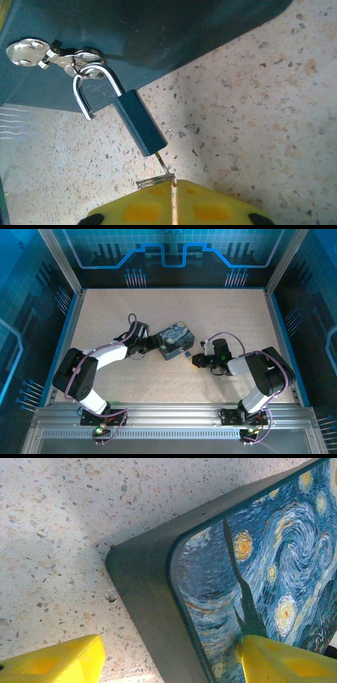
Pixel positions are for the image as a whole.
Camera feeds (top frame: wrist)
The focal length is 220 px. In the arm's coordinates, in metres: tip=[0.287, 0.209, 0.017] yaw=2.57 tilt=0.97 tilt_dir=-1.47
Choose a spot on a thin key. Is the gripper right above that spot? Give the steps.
Thin key: pixel (164, 166)
Where the gripper would land: (190, 188)
Gap right in the picture ≈ -0.011 m
Gap up in the picture ≈ 0.010 m
Picture right, in the arm's axes = (cos(yaw), sin(yaw)) = (cos(2.57), sin(2.57)) = (-0.841, 0.541)
Picture up, in the arm's axes = (-sin(yaw), cos(yaw)) = (-0.541, -0.841)
Move = gap right * picture right + gap up * picture up = -0.011 * (-0.841, 0.541) + 0.010 * (-0.541, -0.841) = (0.004, -0.014) m
Target = tip + move = (0.287, 0.209) + (0.004, -0.014) = (0.291, 0.195) m
Length of the move = sqrt(0.004^2 + (-0.014)^2) = 0.015 m
Lined up (within 0.02 m)? 0.015 < 0.02, so yes
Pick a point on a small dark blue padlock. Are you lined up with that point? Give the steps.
Small dark blue padlock: pixel (140, 121)
Where the gripper would land: (190, 188)
Gap right in the picture ≈ 0.000 m
Gap up in the picture ≈ 0.027 m
Picture right, in the arm's axes = (cos(yaw), sin(yaw)) = (cos(2.57), sin(2.57)) = (-0.841, 0.541)
Picture up, in the arm's axes = (-sin(yaw), cos(yaw)) = (-0.541, -0.841)
Move = gap right * picture right + gap up * picture up = 0.000 * (-0.841, 0.541) + 0.027 * (-0.541, -0.841) = (-0.015, -0.023) m
Target = tip + move = (0.287, 0.209) + (-0.015, -0.023) = (0.272, 0.186) m
Length of the move = sqrt((-0.015)^2 + (-0.023)^2) = 0.027 m
Lined up (within 0.02 m)? 0.027 >= 0.02, so no
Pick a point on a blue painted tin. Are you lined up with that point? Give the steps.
Blue painted tin: pixel (160, 19)
Where the gripper would land: (190, 188)
Gap right in the picture ≈ 0.016 m, after correcting for the viewing angle (in raw pixels, the point is left of the landing spot)
Gap up in the picture ≈ 0.064 m
Picture right, in the arm's axes = (cos(yaw), sin(yaw)) = (cos(2.57), sin(2.57)) = (-0.841, 0.541)
Picture up, in the arm's axes = (-sin(yaw), cos(yaw)) = (-0.541, -0.841)
Move = gap right * picture right + gap up * picture up = 0.016 * (-0.841, 0.541) + 0.064 * (-0.541, -0.841) = (-0.048, -0.045) m
Target = tip + move = (0.287, 0.209) + (-0.048, -0.045) = (0.239, 0.164) m
Length of the move = sqrt((-0.048)^2 + (-0.045)^2) = 0.066 m
Lined up (within 0.02 m)? 0.066 >= 0.02, so no
